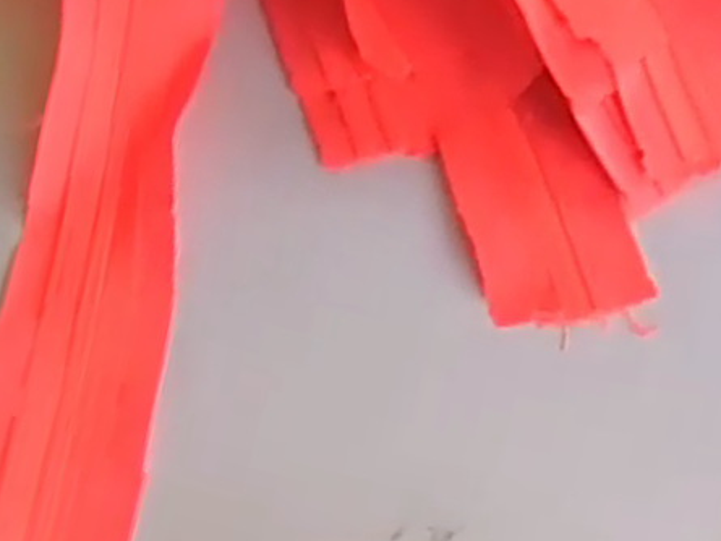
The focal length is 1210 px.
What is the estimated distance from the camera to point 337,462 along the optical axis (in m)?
0.429

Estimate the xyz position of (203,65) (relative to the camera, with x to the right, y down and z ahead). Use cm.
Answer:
(-6.4, -8.3, 51.0)

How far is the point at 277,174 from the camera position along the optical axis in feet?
1.612

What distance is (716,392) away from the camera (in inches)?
17.34

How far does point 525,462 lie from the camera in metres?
0.428

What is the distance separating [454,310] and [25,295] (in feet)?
0.533

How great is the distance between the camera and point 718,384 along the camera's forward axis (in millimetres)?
442

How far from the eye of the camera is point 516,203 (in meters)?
0.479

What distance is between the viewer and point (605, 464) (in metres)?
0.428

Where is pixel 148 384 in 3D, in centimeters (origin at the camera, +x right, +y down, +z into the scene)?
(-7.7, 4.2, 44.4)

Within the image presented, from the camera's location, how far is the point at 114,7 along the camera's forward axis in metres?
0.500

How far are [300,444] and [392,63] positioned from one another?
0.554ft

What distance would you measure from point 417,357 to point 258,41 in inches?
6.15

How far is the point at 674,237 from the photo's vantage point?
0.472m

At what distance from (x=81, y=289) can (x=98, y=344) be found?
25 millimetres

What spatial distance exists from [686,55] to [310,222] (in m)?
0.162

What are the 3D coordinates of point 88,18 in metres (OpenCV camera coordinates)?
(-0.107, -0.098, 0.496)

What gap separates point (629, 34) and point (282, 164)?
145mm

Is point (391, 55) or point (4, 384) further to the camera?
point (391, 55)
